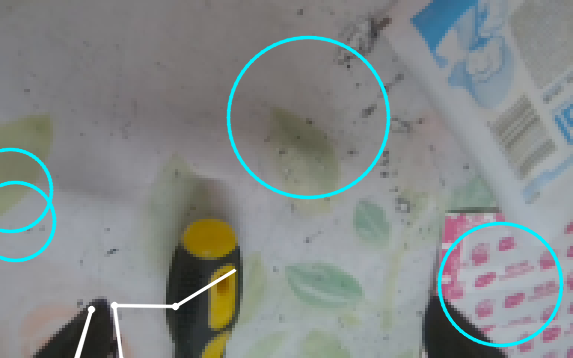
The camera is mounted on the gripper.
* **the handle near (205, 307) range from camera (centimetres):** 11.9
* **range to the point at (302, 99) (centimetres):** 11.9
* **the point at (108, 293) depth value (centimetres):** 14.0
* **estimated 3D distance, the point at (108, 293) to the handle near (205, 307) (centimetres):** 4.8
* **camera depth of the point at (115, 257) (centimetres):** 13.4
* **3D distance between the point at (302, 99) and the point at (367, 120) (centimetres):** 2.5
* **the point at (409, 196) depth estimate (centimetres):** 14.2
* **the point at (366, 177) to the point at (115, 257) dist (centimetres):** 9.9
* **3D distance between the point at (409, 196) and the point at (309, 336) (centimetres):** 7.3
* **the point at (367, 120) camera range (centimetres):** 12.6
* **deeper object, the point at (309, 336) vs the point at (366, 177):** point at (309, 336)
